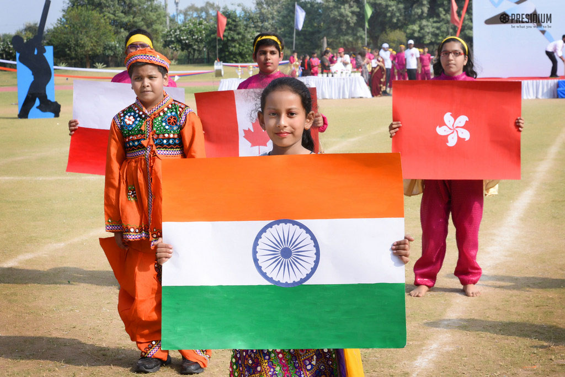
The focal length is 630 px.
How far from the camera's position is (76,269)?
593 cm

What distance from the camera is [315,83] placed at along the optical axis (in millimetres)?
25703

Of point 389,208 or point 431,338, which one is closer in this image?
point 389,208

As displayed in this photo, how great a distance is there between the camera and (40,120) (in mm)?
18391

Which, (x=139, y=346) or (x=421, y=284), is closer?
(x=139, y=346)

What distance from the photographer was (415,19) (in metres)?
62.6

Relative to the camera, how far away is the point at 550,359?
3.79 meters

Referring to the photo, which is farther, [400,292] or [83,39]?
[83,39]

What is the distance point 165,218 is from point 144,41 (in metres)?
3.32

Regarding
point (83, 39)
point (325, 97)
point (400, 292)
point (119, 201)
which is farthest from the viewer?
point (83, 39)

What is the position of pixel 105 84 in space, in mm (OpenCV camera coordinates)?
(-1281, -755, 4574)

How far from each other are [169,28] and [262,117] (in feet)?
239

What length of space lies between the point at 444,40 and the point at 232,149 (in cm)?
200

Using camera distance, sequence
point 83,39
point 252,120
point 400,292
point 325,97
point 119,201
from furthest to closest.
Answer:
1. point 83,39
2. point 325,97
3. point 252,120
4. point 119,201
5. point 400,292

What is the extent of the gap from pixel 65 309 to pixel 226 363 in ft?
5.35

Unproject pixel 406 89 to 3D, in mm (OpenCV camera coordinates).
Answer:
(892, -708, 4527)

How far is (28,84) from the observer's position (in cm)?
1827

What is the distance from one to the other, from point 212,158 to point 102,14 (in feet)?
197

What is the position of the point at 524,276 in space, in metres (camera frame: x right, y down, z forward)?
(2.10, 0.76, 5.47)

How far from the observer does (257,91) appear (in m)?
4.66

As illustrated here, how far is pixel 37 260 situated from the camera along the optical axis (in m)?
6.17

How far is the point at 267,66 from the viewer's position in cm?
476

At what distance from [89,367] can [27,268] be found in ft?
7.98
